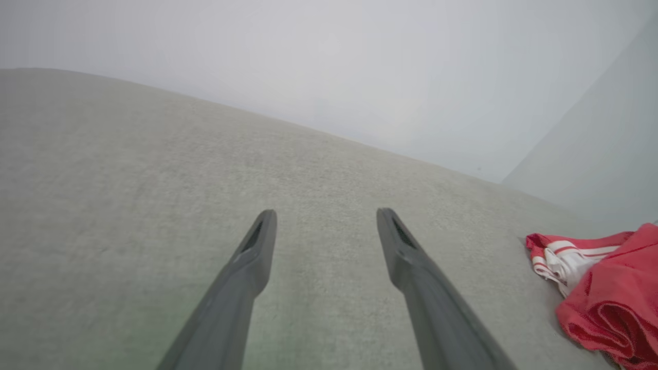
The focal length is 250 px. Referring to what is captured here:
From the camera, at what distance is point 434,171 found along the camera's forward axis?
0.373 m

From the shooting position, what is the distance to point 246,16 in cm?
40.9

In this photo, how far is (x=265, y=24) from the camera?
42.0cm

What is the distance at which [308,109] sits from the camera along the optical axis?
51.9 centimetres

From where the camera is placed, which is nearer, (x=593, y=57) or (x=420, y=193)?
(x=420, y=193)

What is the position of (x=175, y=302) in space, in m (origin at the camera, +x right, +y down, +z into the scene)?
(-0.081, 0.068, 0.134)

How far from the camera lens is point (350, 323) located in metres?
0.154

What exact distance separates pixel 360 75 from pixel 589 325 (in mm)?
465

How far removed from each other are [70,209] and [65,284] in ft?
0.181

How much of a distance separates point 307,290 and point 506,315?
169 millimetres

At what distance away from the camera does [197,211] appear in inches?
7.17

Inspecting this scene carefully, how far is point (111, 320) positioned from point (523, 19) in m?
0.696

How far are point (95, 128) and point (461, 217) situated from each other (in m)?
0.384

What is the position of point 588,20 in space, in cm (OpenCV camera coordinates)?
(52.9, -31.3, 46.9)

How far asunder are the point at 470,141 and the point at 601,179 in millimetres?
392

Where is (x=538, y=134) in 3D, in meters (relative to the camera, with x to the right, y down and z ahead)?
(0.559, -0.108, 0.640)

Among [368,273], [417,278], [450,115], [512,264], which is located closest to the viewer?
[417,278]

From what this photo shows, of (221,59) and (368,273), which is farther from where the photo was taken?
(221,59)

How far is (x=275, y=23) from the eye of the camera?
421mm

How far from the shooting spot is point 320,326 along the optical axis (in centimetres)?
14.7

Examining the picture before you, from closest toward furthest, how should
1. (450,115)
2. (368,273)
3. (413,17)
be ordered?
(368,273) < (413,17) < (450,115)

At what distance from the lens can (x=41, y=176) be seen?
16.9cm

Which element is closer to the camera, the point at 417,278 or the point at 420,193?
the point at 417,278
